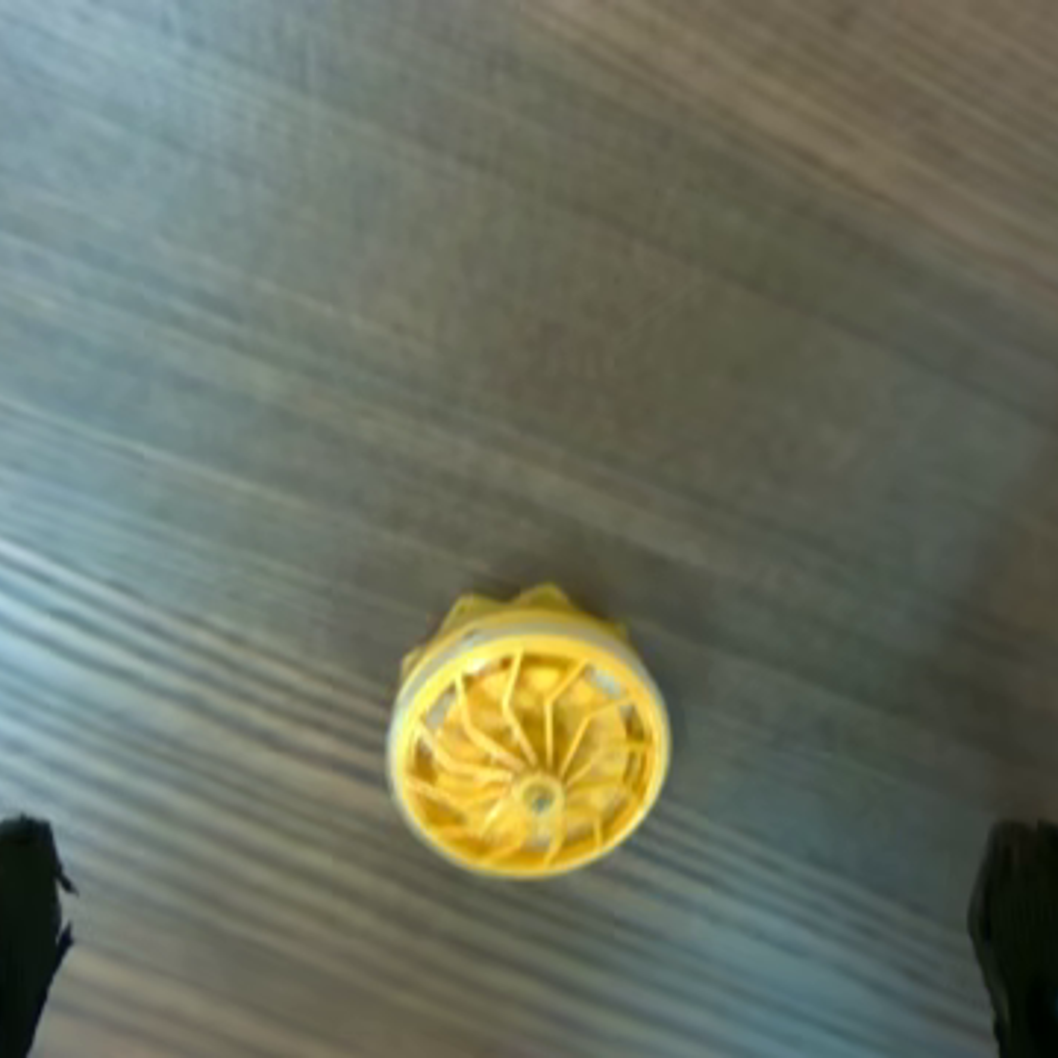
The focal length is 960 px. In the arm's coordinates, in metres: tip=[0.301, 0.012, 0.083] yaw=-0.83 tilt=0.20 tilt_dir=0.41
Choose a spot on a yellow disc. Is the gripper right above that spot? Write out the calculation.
Yellow disc: pixel (530, 730)
Where the gripper would land: (489, 601)
Offset right in the image ~ 0.007 m
Offset up in the image ~ -0.022 m
Image right, in the arm's axes = (cos(yaw), sin(yaw)) = (cos(-0.83), sin(-0.83)) = (0.675, -0.738)
Image up, in the arm's axes = (-sin(yaw), cos(yaw)) = (0.738, 0.675)
Move = offset right * image right + offset up * image up = 0.007 * (0.675, -0.738) + (-0.022) * (0.738, 0.675) = (-0.012, -0.020) m
Target = tip + move = (0.301, 0.012) + (-0.012, -0.020) = (0.289, -0.008) m
Length of the move = sqrt((-0.012)**2 + (-0.020)**2) = 0.023 m
Lined up (within 0.02 m)? 0.023 >= 0.02, so no
